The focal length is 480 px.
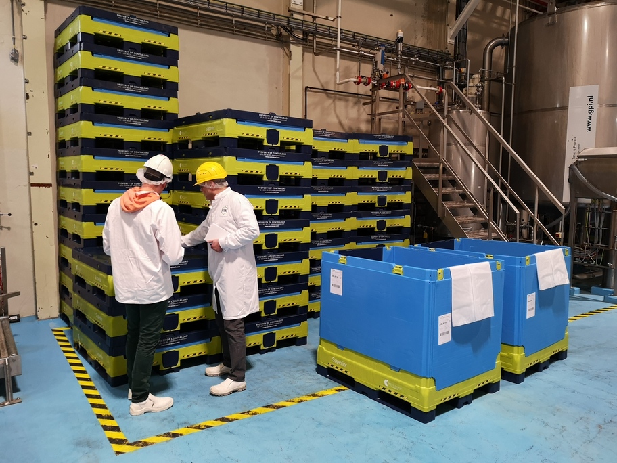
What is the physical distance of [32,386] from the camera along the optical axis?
4.17 m

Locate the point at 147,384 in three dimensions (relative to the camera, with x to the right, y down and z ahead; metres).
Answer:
(-1.26, 1.19, 3.73)

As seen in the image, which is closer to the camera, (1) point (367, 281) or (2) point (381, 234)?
(1) point (367, 281)

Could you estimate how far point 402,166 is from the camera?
7496 mm

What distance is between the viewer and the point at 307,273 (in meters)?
5.54

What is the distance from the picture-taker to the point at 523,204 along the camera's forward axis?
25.7ft

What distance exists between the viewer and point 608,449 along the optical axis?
335 centimetres

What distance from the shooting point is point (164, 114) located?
18.6 feet

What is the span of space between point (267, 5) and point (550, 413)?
23.1ft

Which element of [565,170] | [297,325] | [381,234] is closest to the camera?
[297,325]

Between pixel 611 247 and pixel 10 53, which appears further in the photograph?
pixel 611 247

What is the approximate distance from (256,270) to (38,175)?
360cm

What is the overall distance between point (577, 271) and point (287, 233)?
24.3ft

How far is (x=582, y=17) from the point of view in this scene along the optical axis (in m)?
8.64

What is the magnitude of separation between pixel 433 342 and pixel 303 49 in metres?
6.35

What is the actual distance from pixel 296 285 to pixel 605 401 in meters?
3.09

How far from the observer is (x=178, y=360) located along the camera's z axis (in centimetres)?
455

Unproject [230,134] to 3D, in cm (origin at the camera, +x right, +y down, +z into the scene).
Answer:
(-77, -96, 474)

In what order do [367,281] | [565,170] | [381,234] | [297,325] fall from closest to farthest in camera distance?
[367,281] → [297,325] → [381,234] → [565,170]

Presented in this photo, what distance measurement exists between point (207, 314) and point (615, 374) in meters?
4.05

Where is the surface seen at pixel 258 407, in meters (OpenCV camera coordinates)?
(-0.40, 1.42, 3.86)

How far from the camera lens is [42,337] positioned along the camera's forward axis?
5477 millimetres
